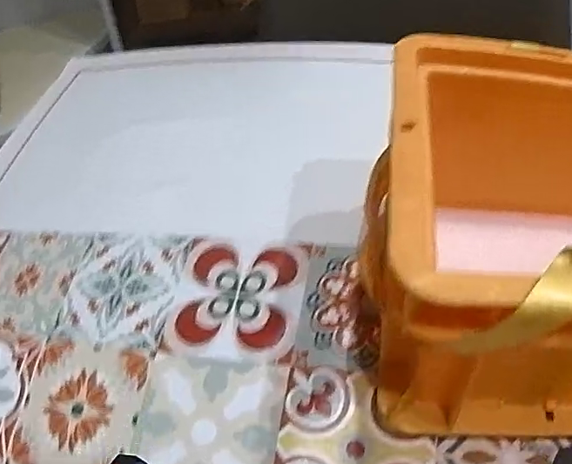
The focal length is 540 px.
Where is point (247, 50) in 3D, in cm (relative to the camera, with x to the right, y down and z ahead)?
(-4.9, -21.2, 60.3)

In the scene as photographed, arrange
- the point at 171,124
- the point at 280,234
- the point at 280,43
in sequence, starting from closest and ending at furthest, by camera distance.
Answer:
the point at 280,234
the point at 171,124
the point at 280,43

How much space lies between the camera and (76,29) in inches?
52.80

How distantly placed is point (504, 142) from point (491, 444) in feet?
0.642

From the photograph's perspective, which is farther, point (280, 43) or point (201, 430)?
point (280, 43)

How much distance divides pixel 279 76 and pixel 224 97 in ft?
0.209

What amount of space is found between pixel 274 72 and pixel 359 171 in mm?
186

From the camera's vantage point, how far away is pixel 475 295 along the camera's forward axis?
7.06 inches

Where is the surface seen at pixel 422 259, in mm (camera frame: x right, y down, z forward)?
(50, 10, 192)

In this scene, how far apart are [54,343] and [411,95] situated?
0.968ft

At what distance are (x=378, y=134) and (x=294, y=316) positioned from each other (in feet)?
0.666

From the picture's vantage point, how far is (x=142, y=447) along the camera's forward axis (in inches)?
11.99

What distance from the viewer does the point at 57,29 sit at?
136.9 centimetres

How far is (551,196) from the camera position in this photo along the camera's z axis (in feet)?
1.178

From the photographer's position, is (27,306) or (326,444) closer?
(326,444)

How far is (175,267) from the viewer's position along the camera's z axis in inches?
15.60

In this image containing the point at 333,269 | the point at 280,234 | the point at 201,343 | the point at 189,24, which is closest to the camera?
the point at 201,343

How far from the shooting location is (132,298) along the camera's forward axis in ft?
1.254

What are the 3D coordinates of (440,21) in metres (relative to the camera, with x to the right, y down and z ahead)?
(0.178, -0.263, 0.600)

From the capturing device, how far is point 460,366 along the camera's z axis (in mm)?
235

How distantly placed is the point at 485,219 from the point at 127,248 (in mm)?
276

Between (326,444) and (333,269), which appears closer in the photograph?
(326,444)

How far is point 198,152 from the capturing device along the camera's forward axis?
48.3 cm
